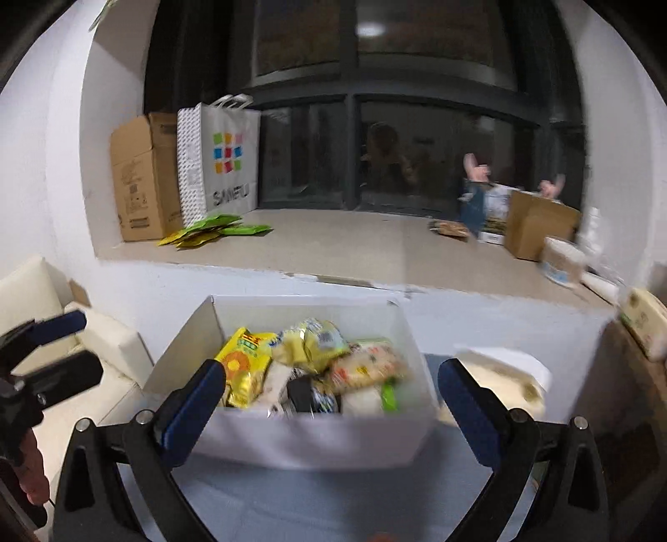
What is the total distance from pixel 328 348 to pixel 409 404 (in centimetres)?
11.5

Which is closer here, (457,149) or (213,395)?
(213,395)

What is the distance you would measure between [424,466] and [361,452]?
4.00 inches

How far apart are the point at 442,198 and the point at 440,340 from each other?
60.2 cm

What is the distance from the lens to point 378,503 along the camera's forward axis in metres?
0.202

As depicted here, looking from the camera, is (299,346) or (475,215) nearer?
(299,346)

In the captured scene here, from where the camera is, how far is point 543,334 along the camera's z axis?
0.340m

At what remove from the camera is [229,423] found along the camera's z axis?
0.621 ft

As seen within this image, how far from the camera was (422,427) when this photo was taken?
0.190 meters

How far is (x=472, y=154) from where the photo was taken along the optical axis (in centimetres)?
65.8

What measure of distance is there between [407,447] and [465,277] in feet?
0.988

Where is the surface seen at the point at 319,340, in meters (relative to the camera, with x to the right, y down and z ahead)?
(-0.011, 0.060, 0.291)

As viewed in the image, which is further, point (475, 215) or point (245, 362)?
point (475, 215)

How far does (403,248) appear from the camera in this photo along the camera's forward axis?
1.715 feet

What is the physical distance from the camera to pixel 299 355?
0.988 ft

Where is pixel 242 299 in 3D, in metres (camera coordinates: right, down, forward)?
(-0.130, 0.017, 0.370)

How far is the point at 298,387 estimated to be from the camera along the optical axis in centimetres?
24.2
